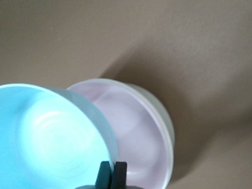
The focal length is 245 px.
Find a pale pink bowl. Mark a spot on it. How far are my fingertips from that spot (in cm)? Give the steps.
Where the fingertips would meet: pixel (115, 176), depth: about 16.4 cm
Pale pink bowl: pixel (138, 127), depth: about 23.9 cm
Forward = object depth - fingertip depth = 23.9 - 16.4 = 7.5 cm
Right of the fingertips: about 1.8 cm
Down from the fingertips: about -2.0 cm
Straight-line distance = sqrt(forward^2 + right^2 + down^2) = sqrt(7.5^2 + 1.8^2 + (-2.0)^2) = 8.0 cm
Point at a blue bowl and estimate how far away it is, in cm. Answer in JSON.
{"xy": [29, 143], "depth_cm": 19.6}
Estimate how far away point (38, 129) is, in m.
0.192
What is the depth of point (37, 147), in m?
0.197
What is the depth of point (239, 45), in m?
0.195
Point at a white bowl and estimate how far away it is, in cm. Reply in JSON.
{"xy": [168, 120], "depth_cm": 22.3}
